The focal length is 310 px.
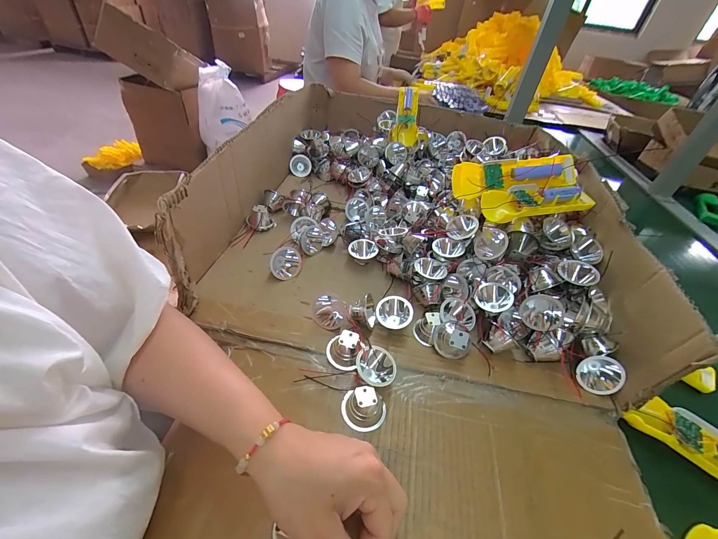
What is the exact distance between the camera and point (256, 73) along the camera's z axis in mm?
1832

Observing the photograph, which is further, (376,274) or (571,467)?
(376,274)

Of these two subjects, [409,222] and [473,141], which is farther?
[473,141]

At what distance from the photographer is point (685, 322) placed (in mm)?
273

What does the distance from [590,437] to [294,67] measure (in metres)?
2.199

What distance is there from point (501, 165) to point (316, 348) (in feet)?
1.049

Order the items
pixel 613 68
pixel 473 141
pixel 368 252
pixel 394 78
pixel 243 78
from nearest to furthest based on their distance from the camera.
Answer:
pixel 368 252 → pixel 473 141 → pixel 394 78 → pixel 613 68 → pixel 243 78

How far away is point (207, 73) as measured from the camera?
105.7 cm

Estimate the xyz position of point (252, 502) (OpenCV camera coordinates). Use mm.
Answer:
(-88, 190, 255)

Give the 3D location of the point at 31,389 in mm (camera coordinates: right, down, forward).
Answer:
(-148, 54, 141)

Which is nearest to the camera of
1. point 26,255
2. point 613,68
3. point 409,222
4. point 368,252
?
point 26,255

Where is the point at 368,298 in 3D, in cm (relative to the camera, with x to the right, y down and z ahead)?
(1.2, 3.5, 37.7)

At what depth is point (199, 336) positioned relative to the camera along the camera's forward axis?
0.896 feet

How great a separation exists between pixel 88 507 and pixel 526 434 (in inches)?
13.52

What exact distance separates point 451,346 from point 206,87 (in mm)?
1230

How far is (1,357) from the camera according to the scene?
0.447ft

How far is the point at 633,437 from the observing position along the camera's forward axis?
12.82 inches

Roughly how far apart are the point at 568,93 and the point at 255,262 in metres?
1.204

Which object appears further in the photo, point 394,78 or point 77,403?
point 394,78

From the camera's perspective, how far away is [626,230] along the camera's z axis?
1.180 feet

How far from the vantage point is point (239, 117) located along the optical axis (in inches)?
48.99

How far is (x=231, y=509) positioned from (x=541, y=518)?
25.5 centimetres

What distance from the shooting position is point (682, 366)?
0.881 feet
